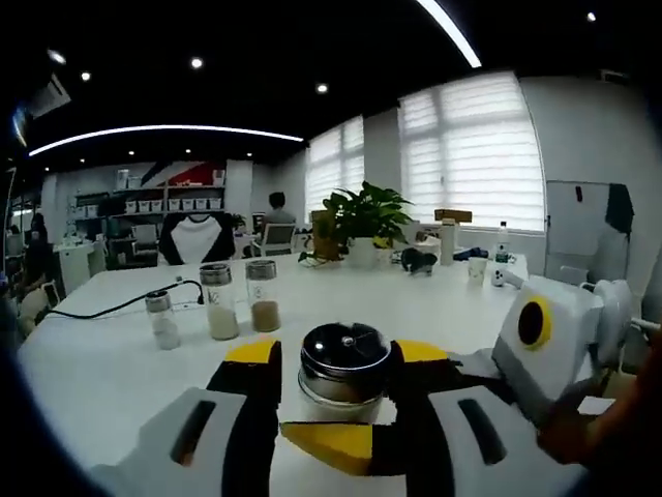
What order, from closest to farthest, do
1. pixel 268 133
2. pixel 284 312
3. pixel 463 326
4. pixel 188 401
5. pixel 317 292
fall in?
pixel 188 401 → pixel 463 326 → pixel 284 312 → pixel 317 292 → pixel 268 133

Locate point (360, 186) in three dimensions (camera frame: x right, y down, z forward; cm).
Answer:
(33.5, -89.6, 316.7)

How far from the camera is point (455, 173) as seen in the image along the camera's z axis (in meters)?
2.014

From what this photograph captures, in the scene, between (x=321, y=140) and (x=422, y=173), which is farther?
(x=321, y=140)

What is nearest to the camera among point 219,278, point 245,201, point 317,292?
point 219,278

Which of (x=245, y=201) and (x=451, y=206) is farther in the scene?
(x=245, y=201)

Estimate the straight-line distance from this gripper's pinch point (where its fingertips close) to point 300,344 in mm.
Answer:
234

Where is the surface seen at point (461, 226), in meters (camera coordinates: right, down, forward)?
(1.300, -0.216, 2.019)

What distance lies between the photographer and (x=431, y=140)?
217.4 cm

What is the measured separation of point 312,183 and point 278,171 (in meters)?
1.734

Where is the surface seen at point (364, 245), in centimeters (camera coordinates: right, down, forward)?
(10.7, -0.4, 87.6)

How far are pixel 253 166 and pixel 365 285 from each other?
17.498 feet

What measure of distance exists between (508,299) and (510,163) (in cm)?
185.9

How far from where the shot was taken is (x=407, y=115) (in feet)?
7.782

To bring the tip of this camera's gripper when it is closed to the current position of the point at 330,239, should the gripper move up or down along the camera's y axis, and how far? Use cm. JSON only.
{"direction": "up", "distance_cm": 8.0}

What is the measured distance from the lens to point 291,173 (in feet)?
15.758

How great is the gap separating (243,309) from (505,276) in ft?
2.530

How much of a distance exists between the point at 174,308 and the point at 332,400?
50.0cm

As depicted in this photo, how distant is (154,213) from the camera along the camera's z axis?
3.411 metres

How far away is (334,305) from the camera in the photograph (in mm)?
498

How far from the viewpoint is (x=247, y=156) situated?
4808 mm

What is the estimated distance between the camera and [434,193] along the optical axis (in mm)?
2249

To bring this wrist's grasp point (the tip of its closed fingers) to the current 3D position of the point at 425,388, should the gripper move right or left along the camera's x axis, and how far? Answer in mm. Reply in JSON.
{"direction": "right", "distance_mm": 33}

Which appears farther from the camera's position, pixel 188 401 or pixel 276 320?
pixel 276 320

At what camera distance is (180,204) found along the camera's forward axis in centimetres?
378.4

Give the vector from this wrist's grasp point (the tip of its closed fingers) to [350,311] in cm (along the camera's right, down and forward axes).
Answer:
(2.9, 9.2, 34.4)

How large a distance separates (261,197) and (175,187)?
7.209 ft
